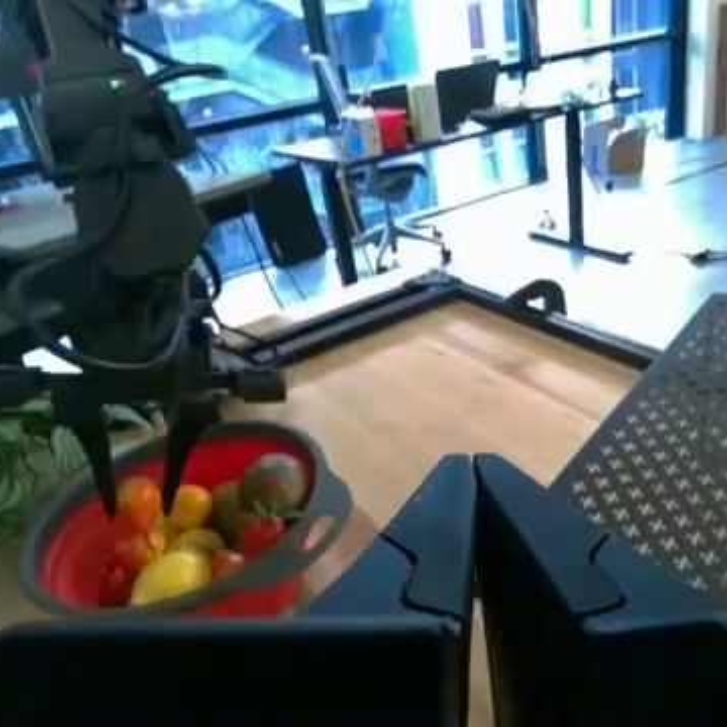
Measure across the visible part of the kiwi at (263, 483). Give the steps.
Actual size ~ 4.7 cm
Endpoints: (239, 483), (307, 483)
Size in the image = 307 - 239 = 68 px
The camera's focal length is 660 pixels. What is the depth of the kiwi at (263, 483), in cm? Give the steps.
Depth = focal length * actual size / size in the image = 660 * 4.7 / 68 = 45.6 cm
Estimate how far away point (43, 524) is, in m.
0.442
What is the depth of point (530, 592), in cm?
7.2
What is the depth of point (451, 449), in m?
0.590
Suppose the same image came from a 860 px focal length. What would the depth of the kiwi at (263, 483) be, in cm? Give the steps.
Depth = focal length * actual size / size in the image = 860 * 4.7 / 68 = 59.4 cm
